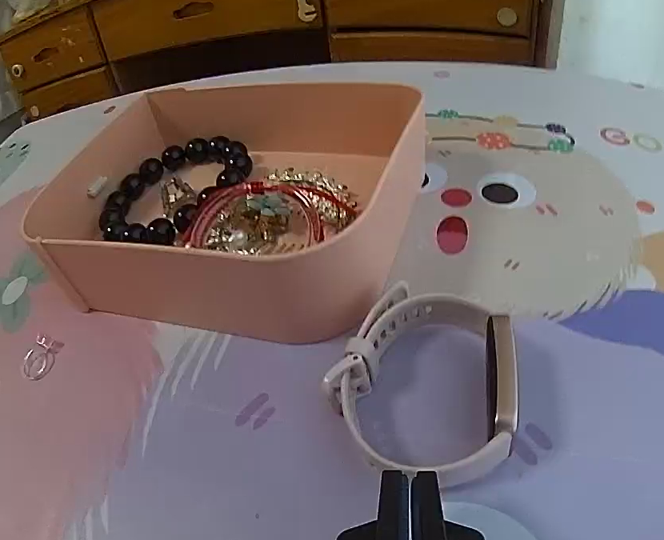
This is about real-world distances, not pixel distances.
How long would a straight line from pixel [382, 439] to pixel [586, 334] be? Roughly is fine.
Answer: 88 millimetres
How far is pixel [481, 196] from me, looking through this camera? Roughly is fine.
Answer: 235 millimetres
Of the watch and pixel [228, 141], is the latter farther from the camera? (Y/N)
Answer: Y
